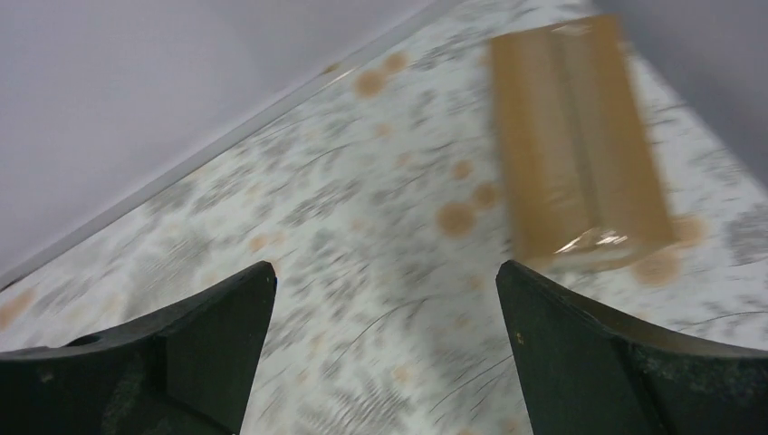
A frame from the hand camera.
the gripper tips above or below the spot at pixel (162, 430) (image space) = above
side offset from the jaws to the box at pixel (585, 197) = 131mm to the right
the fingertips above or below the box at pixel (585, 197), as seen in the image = below
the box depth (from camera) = 258mm
